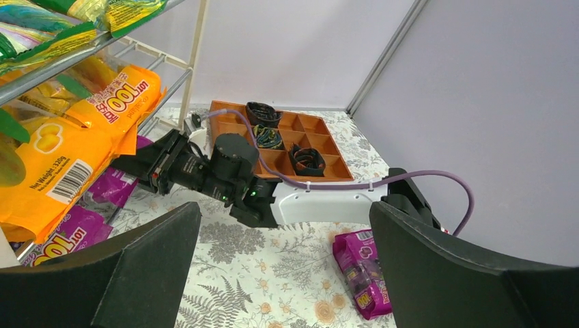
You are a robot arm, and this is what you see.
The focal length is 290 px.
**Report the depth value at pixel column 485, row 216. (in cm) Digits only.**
81.3

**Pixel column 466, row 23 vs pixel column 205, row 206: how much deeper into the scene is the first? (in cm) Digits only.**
20.6

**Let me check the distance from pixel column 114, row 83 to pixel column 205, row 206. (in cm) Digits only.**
29.6

